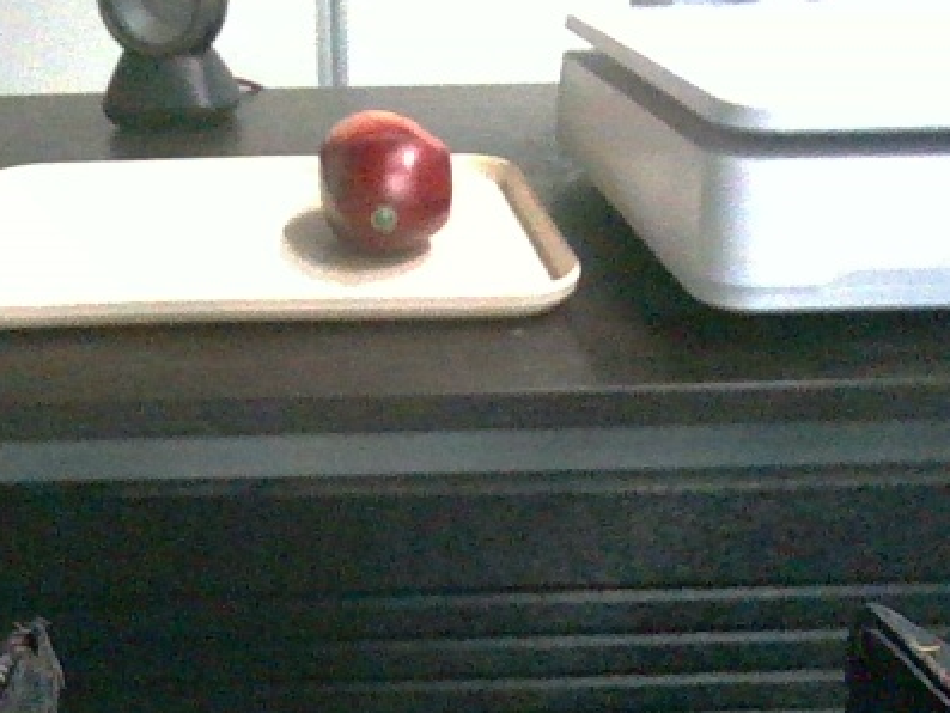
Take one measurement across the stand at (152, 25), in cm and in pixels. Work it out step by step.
Physical span ≈ 8.1 cm
Opposite edges: (108, 29), (222, 21)
Span in the image = √((222 - 108)² + (29 - 21)²) = 114 px
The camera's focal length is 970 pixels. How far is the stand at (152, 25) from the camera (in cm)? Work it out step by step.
Depth = focal length · physical span / span in the image = 970 · 8.1 / 114 = 68.9 cm
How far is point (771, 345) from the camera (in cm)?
34.8
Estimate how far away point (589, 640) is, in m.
0.37
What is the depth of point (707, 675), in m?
0.38
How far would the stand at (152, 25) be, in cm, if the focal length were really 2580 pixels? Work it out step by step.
Depth = focal length · physical span / span in the image = 2580 · 8.1 / 114 = 183.3 cm
